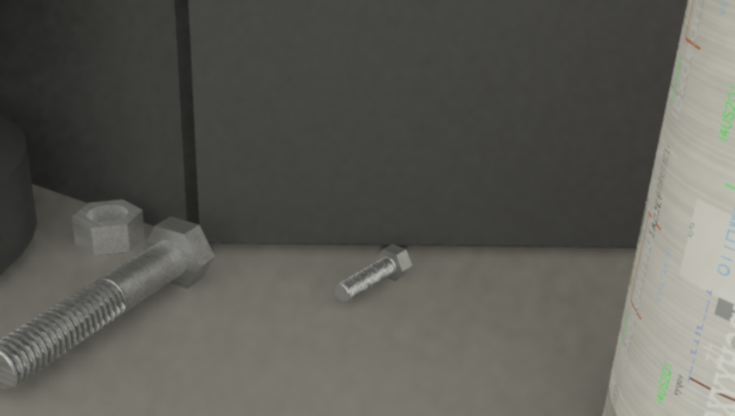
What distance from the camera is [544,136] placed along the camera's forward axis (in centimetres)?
26.5

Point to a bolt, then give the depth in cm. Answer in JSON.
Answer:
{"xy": [107, 299], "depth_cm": 22.3}

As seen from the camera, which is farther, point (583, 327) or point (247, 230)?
point (247, 230)

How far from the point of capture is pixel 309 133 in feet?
0.852

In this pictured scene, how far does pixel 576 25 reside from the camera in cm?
25.0

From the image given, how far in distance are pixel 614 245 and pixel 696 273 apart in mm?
131

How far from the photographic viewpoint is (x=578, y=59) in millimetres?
254

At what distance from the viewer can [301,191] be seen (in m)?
0.268

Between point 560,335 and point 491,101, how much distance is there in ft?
0.243

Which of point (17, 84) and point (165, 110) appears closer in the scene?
point (165, 110)

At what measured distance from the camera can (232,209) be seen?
26.9 cm

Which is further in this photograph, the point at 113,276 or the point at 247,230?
the point at 247,230

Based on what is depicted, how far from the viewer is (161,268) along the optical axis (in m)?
0.240

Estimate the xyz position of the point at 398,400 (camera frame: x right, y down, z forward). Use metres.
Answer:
(0.008, 0.048, 0.210)

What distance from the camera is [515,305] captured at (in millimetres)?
253

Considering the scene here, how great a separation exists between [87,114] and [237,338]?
10.6cm

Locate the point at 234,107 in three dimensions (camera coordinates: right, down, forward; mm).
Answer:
(-41, -31, 255)

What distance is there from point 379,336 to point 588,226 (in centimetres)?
8.9
